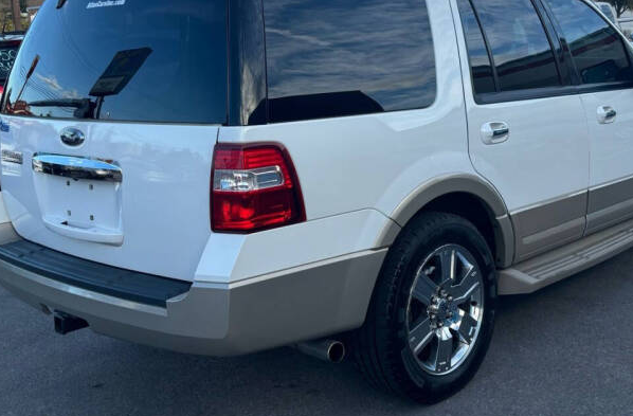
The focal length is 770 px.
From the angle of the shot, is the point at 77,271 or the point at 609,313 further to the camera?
the point at 609,313

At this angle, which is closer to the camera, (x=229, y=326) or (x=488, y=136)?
(x=229, y=326)

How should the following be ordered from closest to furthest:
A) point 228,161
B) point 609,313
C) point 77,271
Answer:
1. point 228,161
2. point 77,271
3. point 609,313

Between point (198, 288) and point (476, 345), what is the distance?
5.00 feet

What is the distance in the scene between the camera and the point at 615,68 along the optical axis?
471cm

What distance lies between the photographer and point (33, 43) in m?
3.76

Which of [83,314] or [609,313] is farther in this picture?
[609,313]

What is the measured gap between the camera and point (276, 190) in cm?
283

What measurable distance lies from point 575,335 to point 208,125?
2473 millimetres

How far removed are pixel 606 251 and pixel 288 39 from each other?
250 cm

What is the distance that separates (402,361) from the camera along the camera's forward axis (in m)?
3.28

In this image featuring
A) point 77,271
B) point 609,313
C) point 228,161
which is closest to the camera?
point 228,161

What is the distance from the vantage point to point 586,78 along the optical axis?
4.44m

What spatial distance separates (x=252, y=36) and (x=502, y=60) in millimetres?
1562

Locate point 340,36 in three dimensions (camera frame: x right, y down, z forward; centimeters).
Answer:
(10, -70, 313)

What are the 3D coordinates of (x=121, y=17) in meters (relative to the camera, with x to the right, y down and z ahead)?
(-0.81, -0.79, 3.23)

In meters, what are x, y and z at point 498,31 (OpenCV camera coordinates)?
(0.93, -0.91, 3.91)

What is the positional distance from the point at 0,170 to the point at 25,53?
1.92ft

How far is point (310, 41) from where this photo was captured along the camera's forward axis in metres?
3.02

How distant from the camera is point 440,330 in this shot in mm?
3517

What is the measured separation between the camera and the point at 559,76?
4236 mm

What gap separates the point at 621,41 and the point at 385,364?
112 inches

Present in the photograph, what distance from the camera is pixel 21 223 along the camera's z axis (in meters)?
3.74
